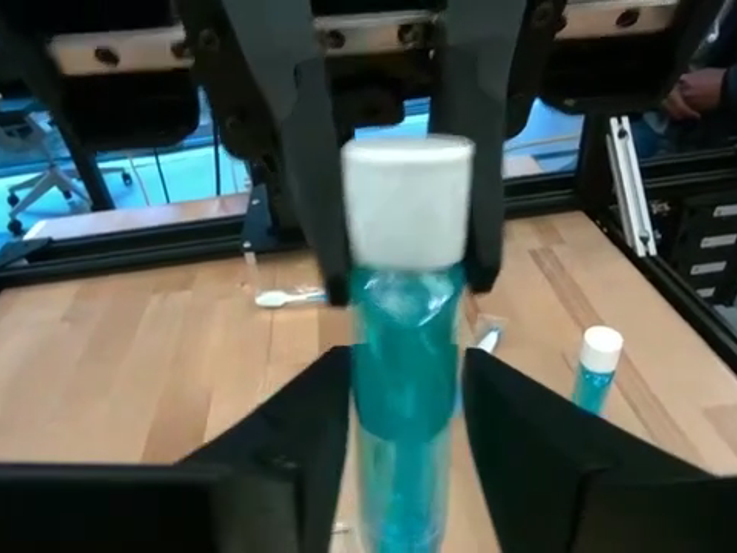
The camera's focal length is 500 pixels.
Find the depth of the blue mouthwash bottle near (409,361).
approximately 8.9 cm
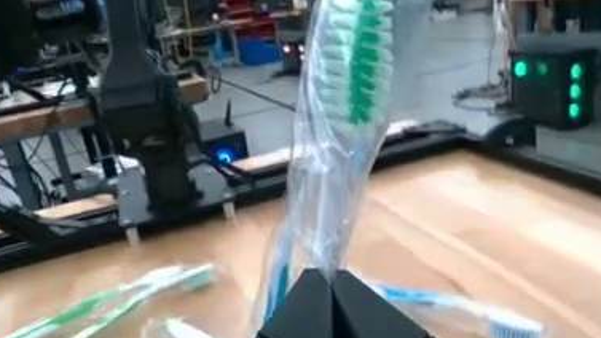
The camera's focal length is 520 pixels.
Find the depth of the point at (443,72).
approximately 530.0 cm
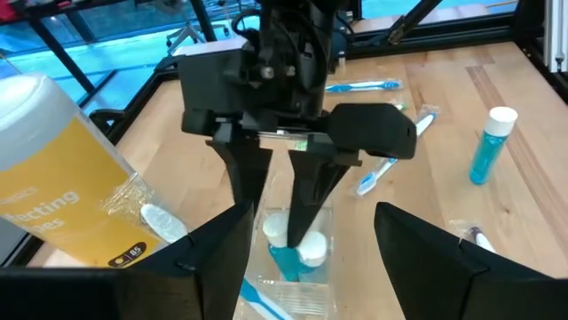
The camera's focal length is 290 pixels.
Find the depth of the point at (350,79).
approximately 52.2 cm
